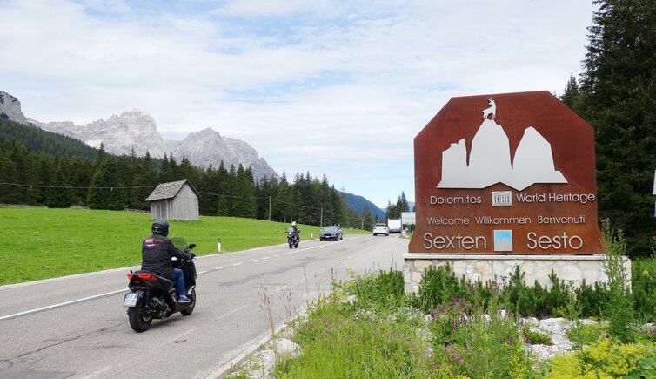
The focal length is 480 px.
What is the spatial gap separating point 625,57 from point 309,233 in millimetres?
55355

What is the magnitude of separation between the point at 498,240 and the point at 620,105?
15372mm

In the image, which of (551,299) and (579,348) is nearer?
(579,348)

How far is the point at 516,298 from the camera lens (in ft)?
23.1

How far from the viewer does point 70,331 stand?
7.57m

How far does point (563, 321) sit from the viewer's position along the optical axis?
6277 mm

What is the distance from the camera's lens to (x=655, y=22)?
2036cm

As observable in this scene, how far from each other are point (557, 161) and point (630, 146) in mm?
13884

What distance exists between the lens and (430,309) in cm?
682

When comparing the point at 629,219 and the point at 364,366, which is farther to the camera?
the point at 629,219

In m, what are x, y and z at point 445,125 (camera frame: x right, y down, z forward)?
(2.24, -1.21, 9.12)

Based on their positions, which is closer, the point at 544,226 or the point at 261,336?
the point at 261,336

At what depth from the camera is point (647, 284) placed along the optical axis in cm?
735

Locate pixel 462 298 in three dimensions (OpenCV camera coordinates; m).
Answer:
(1.81, 1.46, 6.46)

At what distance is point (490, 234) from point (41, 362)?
7.27m

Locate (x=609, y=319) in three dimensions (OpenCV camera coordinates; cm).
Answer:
(306, 141, 522)

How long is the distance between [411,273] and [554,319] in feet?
8.54

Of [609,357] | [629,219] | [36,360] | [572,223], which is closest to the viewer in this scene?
[609,357]

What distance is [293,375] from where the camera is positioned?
14.9 ft

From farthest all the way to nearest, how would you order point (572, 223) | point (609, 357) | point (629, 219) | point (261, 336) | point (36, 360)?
1. point (629, 219)
2. point (572, 223)
3. point (261, 336)
4. point (36, 360)
5. point (609, 357)

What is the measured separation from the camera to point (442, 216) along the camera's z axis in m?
9.09

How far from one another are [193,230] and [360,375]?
51947mm

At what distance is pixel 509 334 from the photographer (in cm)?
459
